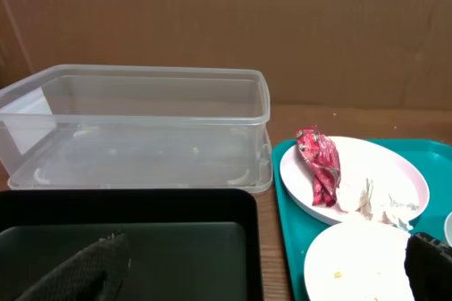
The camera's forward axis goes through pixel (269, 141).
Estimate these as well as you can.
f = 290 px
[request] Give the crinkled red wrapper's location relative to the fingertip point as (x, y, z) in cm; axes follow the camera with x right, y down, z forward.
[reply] (6.7, -2.7, 31.0)
